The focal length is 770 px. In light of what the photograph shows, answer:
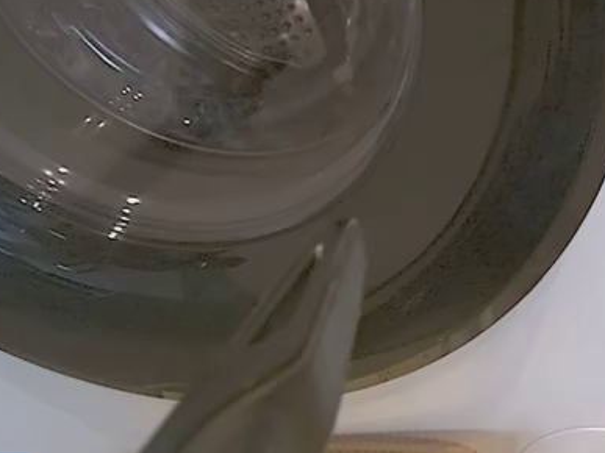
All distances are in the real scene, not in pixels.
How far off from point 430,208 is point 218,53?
0.140 meters

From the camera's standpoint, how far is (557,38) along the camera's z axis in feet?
0.956

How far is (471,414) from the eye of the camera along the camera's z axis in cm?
50.4

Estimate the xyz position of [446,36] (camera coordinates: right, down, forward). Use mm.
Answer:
(60, -81, 324)

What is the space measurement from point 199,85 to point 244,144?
40mm

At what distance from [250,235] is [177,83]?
0.297 feet

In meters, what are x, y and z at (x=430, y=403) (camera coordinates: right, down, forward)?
(0.082, 0.116, 0.505)

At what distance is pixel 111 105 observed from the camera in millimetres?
451

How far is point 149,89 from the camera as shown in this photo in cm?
44.0

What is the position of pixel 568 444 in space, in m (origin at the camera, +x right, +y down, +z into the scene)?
(0.174, 0.148, 0.500)

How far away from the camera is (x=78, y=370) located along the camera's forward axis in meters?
0.495

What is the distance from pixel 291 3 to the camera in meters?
0.387

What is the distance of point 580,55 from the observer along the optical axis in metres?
0.289

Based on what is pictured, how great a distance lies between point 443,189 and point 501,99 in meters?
0.058

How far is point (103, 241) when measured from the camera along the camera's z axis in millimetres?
469

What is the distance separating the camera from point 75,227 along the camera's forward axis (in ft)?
1.550

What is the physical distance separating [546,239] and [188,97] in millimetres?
209
